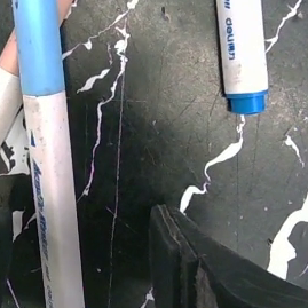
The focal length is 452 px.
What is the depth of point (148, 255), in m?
0.158
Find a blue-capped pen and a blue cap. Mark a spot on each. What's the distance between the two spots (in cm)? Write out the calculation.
Blue-capped pen: pixel (60, 261), depth ≈ 14.5 cm
Blue cap: pixel (39, 39), depth ≈ 12.3 cm
Gap across the image ≈ 6.6 cm
Depth gap = 14.5 - 12.3 = 2.2 cm
Total distance = √(gap across the image² + depth gap²) = √(6.6² + 2.2²) = 7.0 cm
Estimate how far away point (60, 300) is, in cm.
14.8
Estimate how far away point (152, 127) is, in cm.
14.9
